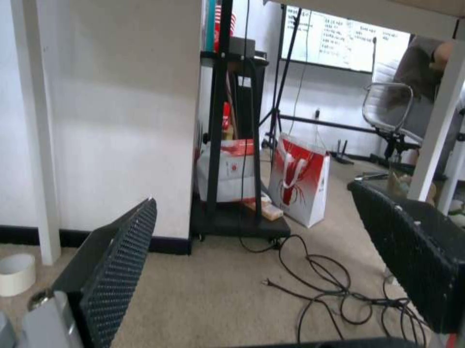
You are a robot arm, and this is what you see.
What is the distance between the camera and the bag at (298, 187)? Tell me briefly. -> About 1.21 m from the camera.
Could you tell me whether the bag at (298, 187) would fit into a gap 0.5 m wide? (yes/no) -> Yes
